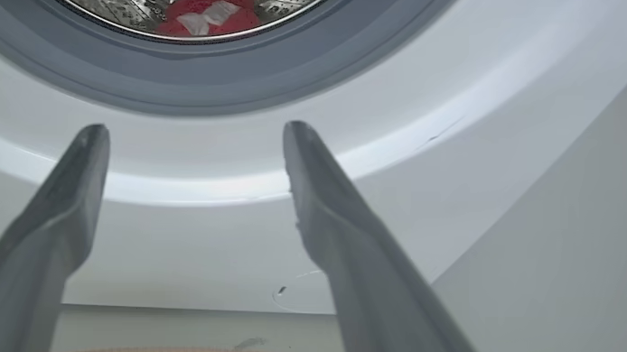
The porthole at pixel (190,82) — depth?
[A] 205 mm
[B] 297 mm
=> B
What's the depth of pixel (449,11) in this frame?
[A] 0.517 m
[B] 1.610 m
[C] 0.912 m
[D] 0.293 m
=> D
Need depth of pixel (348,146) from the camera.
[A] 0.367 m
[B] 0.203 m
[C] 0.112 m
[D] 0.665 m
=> A
